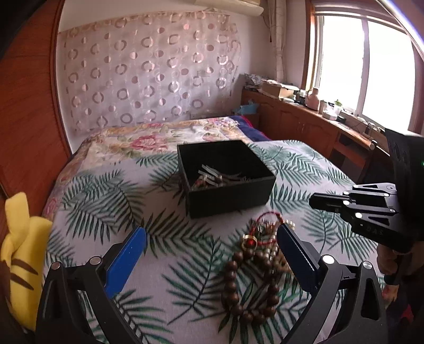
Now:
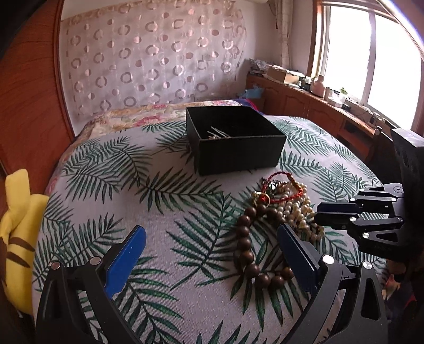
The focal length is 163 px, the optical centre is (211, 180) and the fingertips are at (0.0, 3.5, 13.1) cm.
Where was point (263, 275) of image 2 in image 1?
[247, 314]
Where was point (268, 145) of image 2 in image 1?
[257, 188]
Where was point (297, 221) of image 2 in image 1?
[282, 263]
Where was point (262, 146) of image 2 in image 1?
[251, 189]
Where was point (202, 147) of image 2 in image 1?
[192, 195]
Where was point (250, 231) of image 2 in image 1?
[237, 274]
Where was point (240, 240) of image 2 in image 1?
[227, 284]
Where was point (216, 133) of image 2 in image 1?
[206, 172]
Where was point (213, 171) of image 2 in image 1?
[204, 215]
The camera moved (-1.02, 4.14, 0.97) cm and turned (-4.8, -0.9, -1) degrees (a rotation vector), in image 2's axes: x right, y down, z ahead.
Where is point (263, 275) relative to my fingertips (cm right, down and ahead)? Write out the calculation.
Match in image 1: (247, 314)
Lens distortion: too large to triangulate
Estimated depth ~ 11.9 cm
Right of the camera ~ 4.5 cm
Down from the camera ~ 8.3 cm
Offset = (right, down, depth) - fingertips = (4.5, 8.3, 11.9) - (0.0, 3.5, 13.1) = (4.5, 4.8, -1.2) cm
Is that point where the fingertips would close? no
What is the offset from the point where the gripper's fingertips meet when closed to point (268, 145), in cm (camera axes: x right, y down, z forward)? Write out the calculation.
Match in image 1: (257, 188)
Lens distortion: too large to triangulate
Estimated depth ~ 21.4 cm
Right of the camera ~ 8.0 cm
Down from the camera ~ -4.9 cm
Offset = (right, down, depth) - fingertips = (8.0, -4.9, 21.4) - (0.0, 3.5, 13.1) = (8.0, -8.4, 8.3) cm
Is that point where the fingertips would close? no
